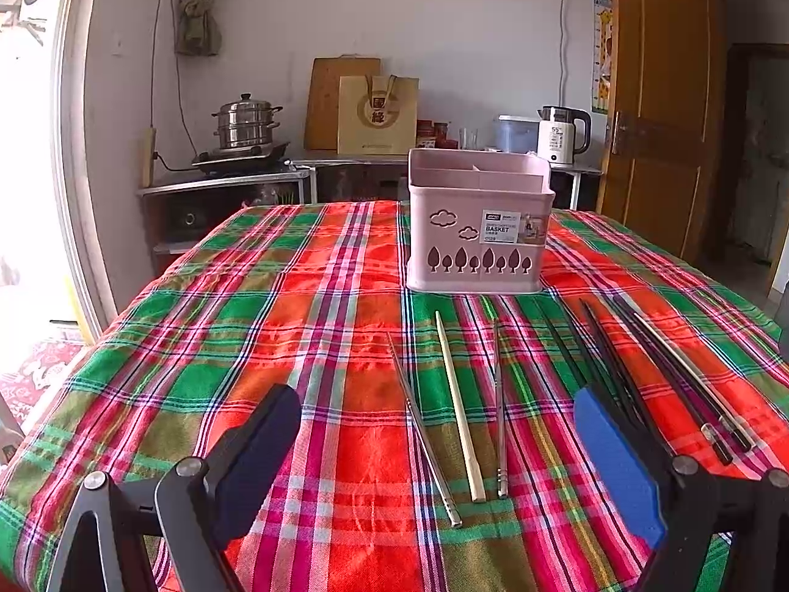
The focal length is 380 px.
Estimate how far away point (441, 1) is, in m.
1.386
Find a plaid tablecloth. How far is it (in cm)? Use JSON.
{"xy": [298, 345], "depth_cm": 28.6}
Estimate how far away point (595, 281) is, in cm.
42.7
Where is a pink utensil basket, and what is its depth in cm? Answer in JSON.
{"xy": [479, 223], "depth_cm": 36.4}
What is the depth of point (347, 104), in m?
1.289
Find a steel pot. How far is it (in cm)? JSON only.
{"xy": [246, 125], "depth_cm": 122.4}
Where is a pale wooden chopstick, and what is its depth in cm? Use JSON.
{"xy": [458, 400], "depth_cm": 24.2}
